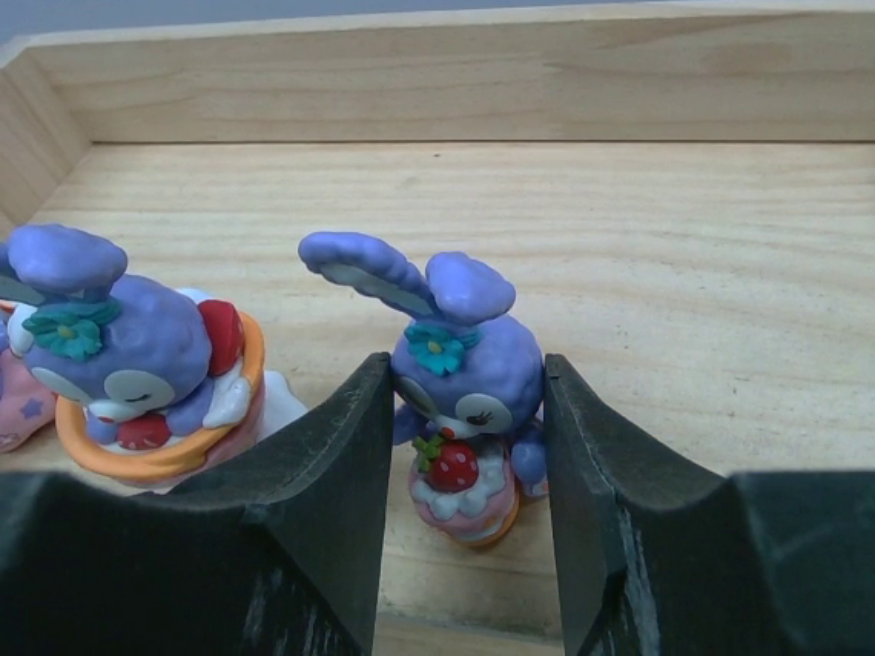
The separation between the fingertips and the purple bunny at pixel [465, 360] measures 2.0 cm.
